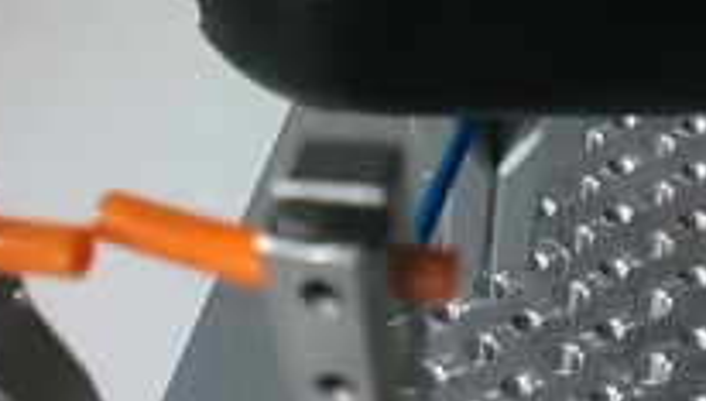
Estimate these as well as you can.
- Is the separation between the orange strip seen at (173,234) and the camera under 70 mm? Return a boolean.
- true
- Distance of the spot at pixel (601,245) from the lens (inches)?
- 10.6 in
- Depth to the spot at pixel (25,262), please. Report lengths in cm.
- 5.6 cm
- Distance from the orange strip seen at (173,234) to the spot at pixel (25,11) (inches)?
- 69.2 in
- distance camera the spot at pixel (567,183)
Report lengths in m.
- 0.287 m
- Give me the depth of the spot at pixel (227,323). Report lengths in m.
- 0.264 m
